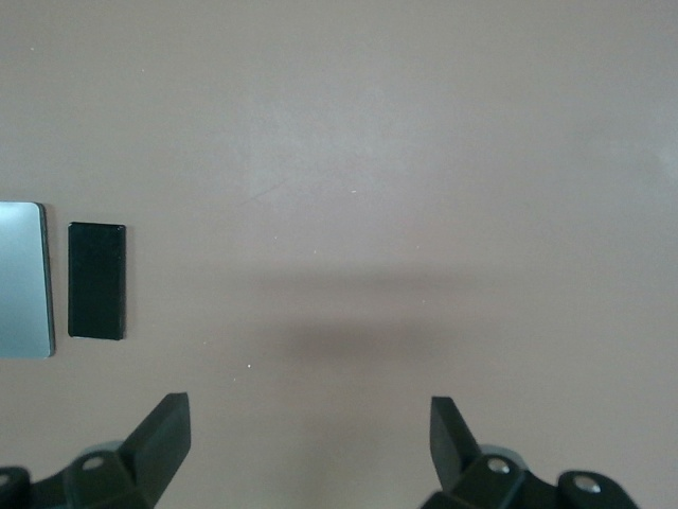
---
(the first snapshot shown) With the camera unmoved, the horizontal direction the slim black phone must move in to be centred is right.
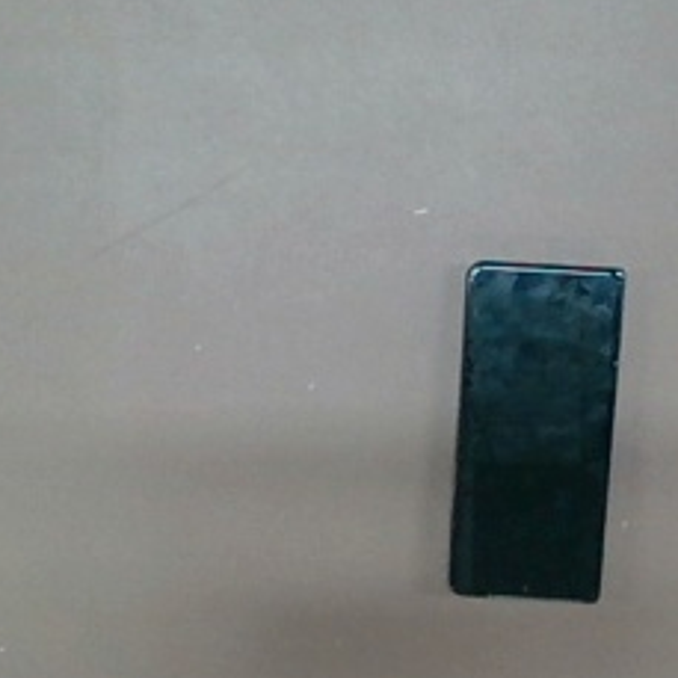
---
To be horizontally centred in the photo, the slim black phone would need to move left.
